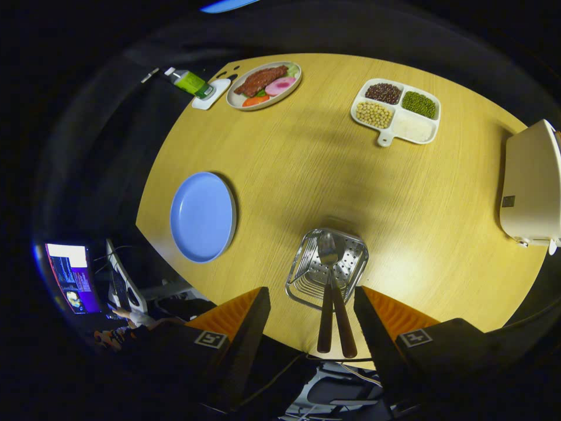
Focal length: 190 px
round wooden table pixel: [310, 175]
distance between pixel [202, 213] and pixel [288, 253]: 22 centimetres
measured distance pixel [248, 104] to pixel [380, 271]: 49 centimetres
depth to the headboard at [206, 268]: Headboard not found
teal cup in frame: No
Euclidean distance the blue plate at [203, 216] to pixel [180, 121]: 44 centimetres
